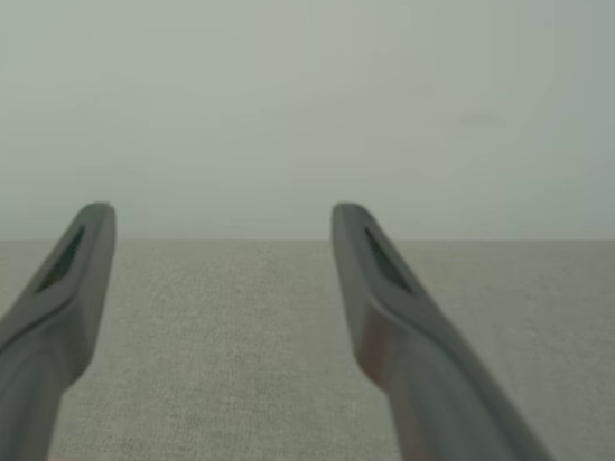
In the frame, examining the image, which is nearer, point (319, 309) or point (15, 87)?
point (319, 309)

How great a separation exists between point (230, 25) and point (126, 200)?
0.255m

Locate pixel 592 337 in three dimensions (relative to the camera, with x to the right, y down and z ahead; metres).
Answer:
(0.174, 0.065, 0.377)

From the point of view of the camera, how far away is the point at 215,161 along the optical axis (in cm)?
65.1

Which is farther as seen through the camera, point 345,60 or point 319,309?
point 345,60

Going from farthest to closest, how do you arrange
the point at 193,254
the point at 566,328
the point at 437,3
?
1. the point at 437,3
2. the point at 193,254
3. the point at 566,328

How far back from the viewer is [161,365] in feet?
1.116

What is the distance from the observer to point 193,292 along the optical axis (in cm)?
41.8

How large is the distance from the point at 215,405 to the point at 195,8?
43.8cm

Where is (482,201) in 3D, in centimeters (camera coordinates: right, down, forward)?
(19.3, -3.4, 65.6)

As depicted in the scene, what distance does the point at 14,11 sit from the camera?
0.581m

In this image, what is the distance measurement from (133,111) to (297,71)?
0.657 feet

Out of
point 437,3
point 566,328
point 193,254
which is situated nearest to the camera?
point 566,328

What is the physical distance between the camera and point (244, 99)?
0.617 m

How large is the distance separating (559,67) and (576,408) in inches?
15.40

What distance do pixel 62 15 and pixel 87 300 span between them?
24.16 inches

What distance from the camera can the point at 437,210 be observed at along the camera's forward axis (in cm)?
66.5

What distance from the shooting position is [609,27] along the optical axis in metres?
0.569

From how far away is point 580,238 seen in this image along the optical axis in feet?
2.193

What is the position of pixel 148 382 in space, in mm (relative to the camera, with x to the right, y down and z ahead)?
(-96, 91, 327)

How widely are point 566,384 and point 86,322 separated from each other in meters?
0.315

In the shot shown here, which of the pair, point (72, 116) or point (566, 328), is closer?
point (566, 328)

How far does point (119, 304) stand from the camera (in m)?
0.402
